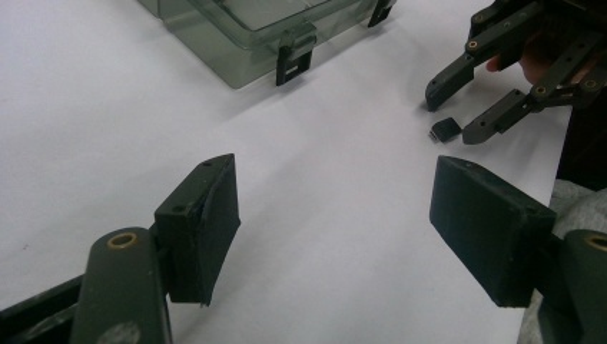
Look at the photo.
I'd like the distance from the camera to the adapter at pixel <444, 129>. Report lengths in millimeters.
It's roughly 215 mm from the lens.
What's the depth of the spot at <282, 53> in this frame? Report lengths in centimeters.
Roughly 16.7 cm.
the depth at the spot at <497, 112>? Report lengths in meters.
The depth is 0.193 m.
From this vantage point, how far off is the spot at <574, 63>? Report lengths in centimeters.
The depth is 18.0 cm.
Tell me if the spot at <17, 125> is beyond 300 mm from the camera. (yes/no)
no
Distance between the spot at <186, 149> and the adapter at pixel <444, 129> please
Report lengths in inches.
The distance is about 6.6 in.
